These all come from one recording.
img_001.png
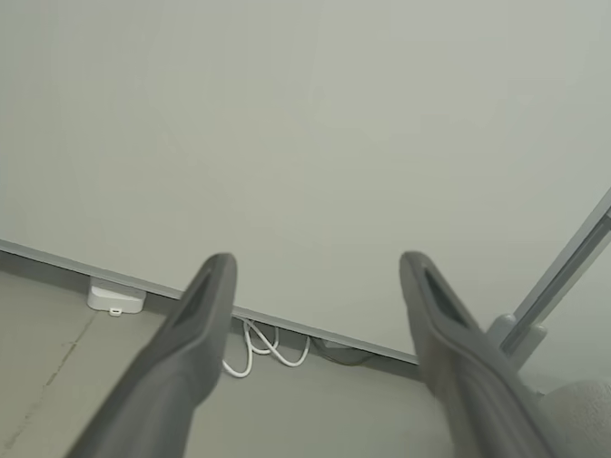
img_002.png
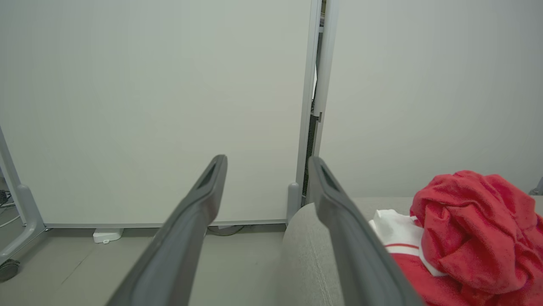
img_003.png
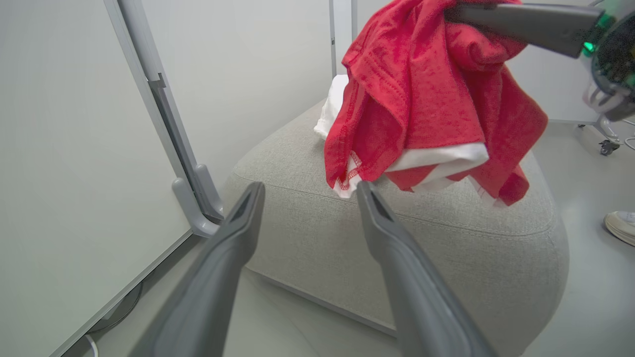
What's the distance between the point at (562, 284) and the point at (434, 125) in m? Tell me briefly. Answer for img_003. 0.297 m
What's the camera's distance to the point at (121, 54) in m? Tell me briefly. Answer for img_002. The point at (121, 54) sits about 0.568 m away.
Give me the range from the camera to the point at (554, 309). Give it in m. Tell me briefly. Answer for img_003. Approximately 0.278 m.
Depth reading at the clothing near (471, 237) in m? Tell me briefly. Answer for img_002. About 0.197 m.
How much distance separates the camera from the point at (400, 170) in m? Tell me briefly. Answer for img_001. About 0.705 m from the camera.
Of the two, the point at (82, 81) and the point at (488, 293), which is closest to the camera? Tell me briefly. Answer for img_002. The point at (488, 293) is nearer the lens.
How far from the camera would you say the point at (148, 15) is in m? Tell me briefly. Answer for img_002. Around 0.541 m.
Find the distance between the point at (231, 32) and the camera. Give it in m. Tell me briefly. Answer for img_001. 0.607 m.
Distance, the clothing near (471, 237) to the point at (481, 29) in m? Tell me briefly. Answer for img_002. That's roughly 0.779 m.
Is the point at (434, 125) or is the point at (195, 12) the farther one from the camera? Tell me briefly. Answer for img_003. That's the point at (195, 12).
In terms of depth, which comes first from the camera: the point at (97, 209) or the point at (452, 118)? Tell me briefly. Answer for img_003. The point at (452, 118), by the look of it.
